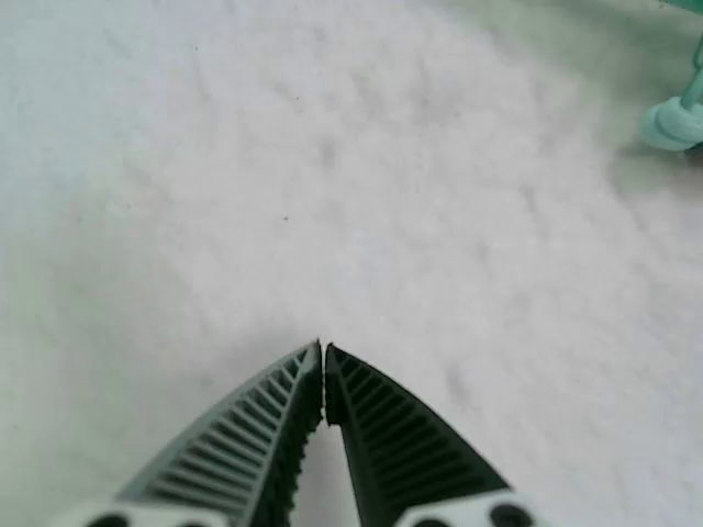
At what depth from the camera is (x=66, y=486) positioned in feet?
0.515

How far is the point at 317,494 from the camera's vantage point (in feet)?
0.490
